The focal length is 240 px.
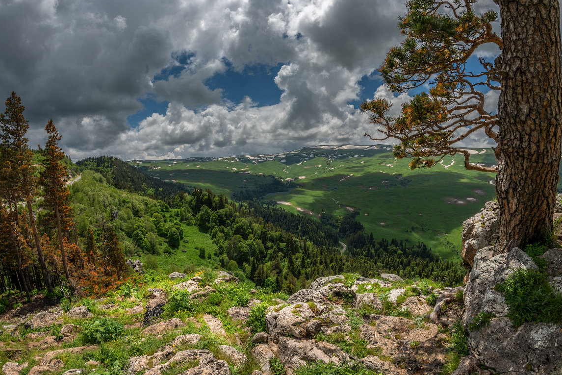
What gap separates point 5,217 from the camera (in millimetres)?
33261

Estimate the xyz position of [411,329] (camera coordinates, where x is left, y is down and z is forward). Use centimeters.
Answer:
(-542, 592, 1009)

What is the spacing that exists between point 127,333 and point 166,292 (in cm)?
679

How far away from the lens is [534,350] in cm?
630

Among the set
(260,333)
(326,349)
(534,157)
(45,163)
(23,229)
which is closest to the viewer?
(534,157)

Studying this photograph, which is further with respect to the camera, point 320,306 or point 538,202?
point 320,306

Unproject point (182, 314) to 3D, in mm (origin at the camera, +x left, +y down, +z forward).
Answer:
(5459, 6987, 13219)

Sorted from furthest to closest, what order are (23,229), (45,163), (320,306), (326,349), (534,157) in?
1. (23,229)
2. (45,163)
3. (320,306)
4. (326,349)
5. (534,157)

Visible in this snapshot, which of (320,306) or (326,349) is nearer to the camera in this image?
(326,349)

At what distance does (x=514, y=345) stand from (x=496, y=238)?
6013 mm

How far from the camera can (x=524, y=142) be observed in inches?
277

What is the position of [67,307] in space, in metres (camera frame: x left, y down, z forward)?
(14.96, 8.41, 16.74)

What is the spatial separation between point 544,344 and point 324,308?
26.7 feet

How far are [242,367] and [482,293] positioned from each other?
829 centimetres

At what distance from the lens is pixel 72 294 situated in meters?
29.7

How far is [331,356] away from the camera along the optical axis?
873 cm

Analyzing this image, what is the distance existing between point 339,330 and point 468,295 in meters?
5.07

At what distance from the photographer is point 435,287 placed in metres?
13.8

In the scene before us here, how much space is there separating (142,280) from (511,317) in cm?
2371

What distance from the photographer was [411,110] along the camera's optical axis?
870 cm

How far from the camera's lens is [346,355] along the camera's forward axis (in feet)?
28.5

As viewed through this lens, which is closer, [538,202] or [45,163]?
[538,202]

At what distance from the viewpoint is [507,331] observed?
22.7 ft
